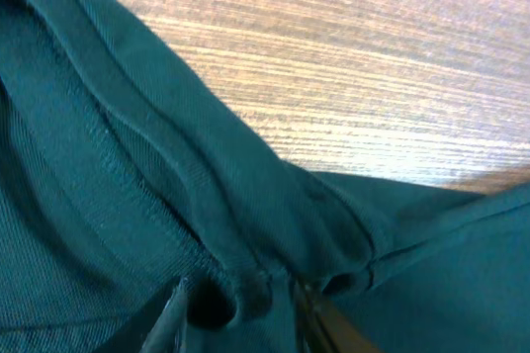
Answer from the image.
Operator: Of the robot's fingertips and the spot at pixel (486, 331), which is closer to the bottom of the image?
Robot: The spot at pixel (486, 331)
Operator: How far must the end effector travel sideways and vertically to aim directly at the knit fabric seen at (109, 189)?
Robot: 45 mm left, then 21 mm up
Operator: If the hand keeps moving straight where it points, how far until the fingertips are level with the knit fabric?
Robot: About 26 mm
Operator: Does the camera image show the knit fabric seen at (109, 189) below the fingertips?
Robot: No
